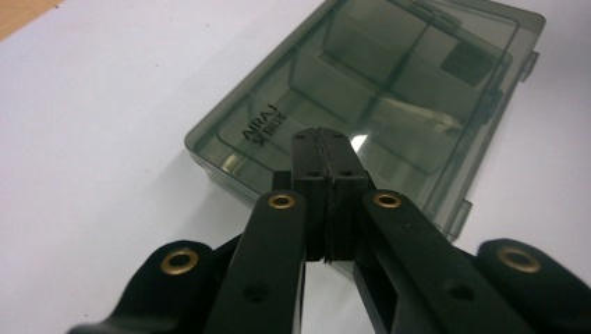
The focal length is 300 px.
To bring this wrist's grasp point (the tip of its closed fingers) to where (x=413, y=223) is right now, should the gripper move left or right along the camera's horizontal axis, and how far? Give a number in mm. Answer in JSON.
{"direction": "right", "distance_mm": 22}

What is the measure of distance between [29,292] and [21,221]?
0.140ft

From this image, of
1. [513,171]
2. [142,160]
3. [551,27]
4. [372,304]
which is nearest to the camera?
[372,304]

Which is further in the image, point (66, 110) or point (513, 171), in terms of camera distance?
point (513, 171)

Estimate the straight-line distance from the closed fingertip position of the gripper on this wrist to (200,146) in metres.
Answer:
0.077

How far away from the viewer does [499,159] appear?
234 mm

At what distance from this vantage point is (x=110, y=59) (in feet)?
0.759

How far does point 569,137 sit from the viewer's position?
25.0 centimetres

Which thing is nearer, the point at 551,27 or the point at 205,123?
the point at 205,123

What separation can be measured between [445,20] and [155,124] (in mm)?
237

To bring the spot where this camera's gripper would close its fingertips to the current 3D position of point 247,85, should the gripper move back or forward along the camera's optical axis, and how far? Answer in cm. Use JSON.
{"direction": "forward", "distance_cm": 7.3}

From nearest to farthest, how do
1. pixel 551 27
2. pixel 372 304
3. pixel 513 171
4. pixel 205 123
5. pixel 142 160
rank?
1. pixel 372 304
2. pixel 205 123
3. pixel 142 160
4. pixel 513 171
5. pixel 551 27

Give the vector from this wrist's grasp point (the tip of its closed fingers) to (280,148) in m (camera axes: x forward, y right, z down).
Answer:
(0.062, -0.013, -0.006)

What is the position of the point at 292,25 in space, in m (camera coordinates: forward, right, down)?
(0.267, -0.003, -0.126)

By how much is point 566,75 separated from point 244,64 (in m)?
0.296

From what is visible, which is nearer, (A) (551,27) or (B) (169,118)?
(B) (169,118)

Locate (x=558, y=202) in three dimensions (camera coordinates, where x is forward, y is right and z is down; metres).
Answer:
(0.224, 0.196, 0.026)

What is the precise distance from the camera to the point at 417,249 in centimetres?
6.1

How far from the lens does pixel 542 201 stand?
0.223 metres

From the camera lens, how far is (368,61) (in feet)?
0.745

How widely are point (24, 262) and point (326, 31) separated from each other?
9.60 inches

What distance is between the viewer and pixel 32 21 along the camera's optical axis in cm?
23.7

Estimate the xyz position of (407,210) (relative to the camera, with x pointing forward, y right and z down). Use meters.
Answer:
(0.074, 0.027, 0.011)

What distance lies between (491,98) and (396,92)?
6.7cm

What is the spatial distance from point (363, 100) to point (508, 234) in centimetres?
13.8

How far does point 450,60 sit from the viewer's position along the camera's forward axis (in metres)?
0.228

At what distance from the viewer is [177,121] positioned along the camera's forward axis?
21.7 cm
